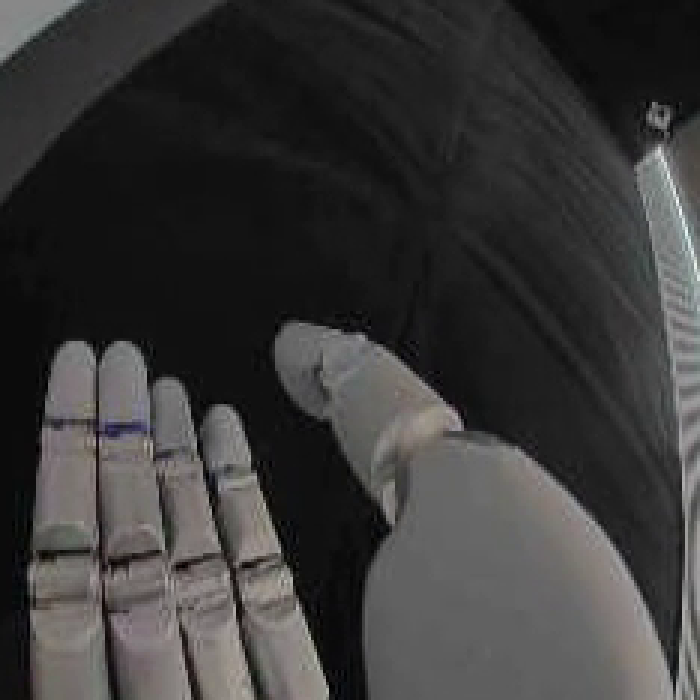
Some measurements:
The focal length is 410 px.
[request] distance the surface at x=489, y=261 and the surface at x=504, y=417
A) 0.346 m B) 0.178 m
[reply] A
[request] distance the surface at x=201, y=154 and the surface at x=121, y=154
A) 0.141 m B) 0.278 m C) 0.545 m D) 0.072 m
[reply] A
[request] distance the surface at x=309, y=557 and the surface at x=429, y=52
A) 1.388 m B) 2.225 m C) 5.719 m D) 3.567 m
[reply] A
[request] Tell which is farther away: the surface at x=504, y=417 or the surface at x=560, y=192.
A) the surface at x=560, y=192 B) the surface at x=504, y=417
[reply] A
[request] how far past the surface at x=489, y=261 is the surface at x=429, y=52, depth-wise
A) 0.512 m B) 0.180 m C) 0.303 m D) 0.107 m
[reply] C
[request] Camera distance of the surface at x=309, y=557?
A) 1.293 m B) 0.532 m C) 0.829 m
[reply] B
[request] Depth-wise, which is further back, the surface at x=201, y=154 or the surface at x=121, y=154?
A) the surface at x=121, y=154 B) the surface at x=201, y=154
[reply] B
